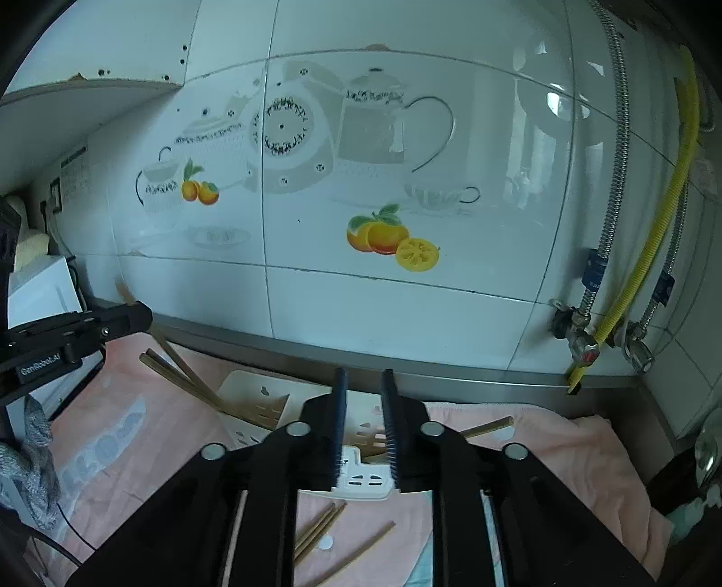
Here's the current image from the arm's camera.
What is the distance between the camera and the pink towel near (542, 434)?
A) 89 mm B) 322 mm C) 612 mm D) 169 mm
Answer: B) 322 mm
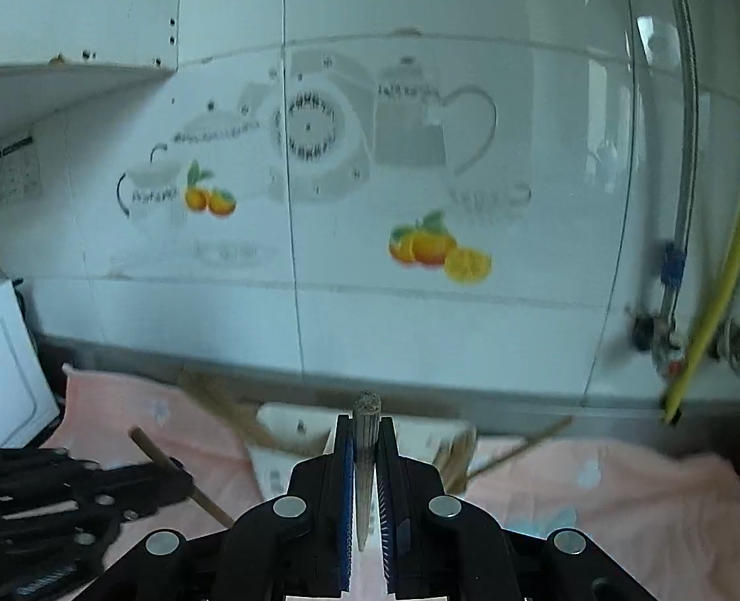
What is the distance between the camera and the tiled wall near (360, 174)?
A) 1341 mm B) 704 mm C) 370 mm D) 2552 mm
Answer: C) 370 mm
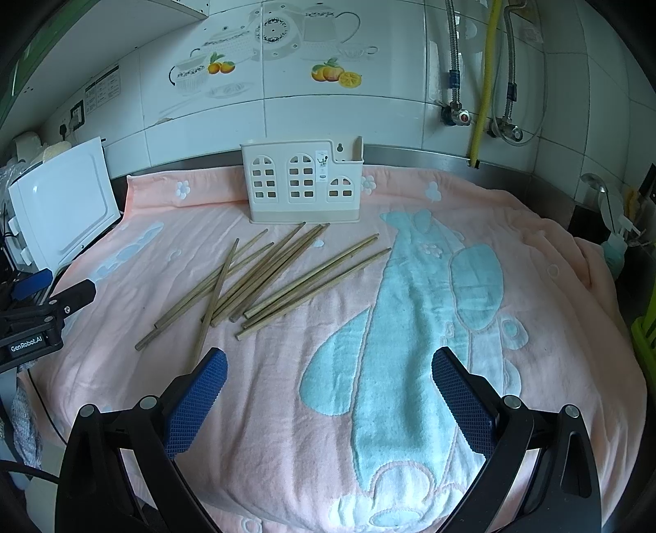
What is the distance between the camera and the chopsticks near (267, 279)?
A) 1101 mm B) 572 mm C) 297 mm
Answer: C) 297 mm
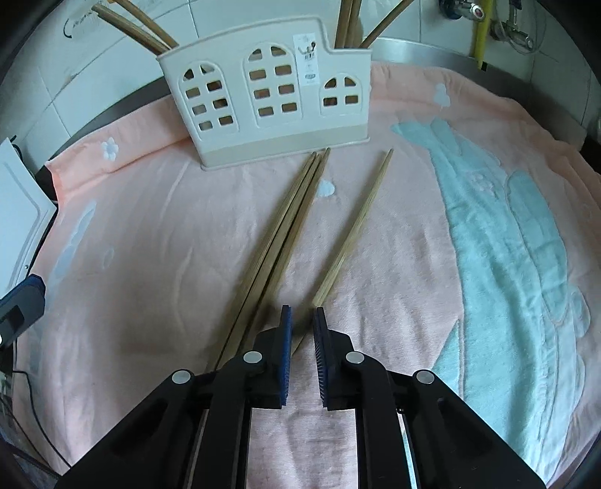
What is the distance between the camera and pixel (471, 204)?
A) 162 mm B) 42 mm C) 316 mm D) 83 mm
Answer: A) 162 mm
